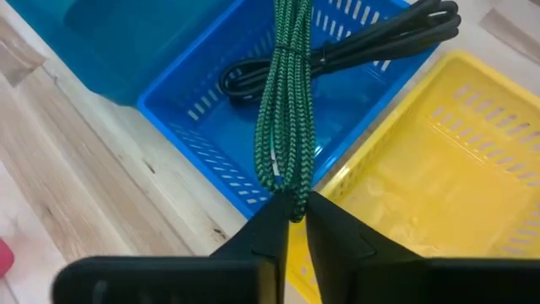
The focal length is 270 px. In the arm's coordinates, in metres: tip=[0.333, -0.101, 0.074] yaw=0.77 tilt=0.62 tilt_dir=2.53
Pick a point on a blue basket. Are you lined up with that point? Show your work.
Blue basket: at (203, 127)
Where the gripper would land if it went straight down: (302, 210)
Gap right in the image ≈ -0.075 m
Gap up in the image ≈ 0.064 m
Image right, in the arm's axes = (cos(yaw), sin(yaw)) = (cos(0.77), sin(0.77)) = (0.718, 0.696)
Image up, in the arm's axes = (-sin(yaw), cos(yaw)) = (-0.696, 0.718)
Move = gap right · image right + gap up · image up = -0.075 · (0.718, 0.696) + 0.064 · (-0.696, 0.718) = (-0.098, -0.006) m
Target = tip + move = (0.333, -0.101) + (-0.098, -0.006) = (0.235, -0.107) m
Length of the move = √((-0.098)² + (-0.006)²) = 0.098 m
Lined up (within 0.02 m)? 0.098 ≥ 0.02, so no
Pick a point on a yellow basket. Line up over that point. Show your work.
Yellow basket: at (439, 178)
Where the gripper would land if it went straight down: (302, 210)
Gap right in the image ≈ 0.096 m
Gap up in the image ≈ 0.021 m
Image right, in the arm's axes = (cos(yaw), sin(yaw)) = (cos(0.77), sin(0.77)) = (0.718, 0.696)
Image up, in the arm's axes = (-sin(yaw), cos(yaw)) = (-0.696, 0.718)
Move = gap right · image right + gap up · image up = 0.096 · (0.718, 0.696) + 0.021 · (-0.696, 0.718) = (0.054, 0.082) m
Target = tip + move = (0.333, -0.101) + (0.054, 0.082) = (0.387, -0.019) m
Length of the move = √(0.054² + 0.082²) = 0.098 m
Lined up to begin with (within 0.02 m)? 0.098 ≥ 0.02, so no
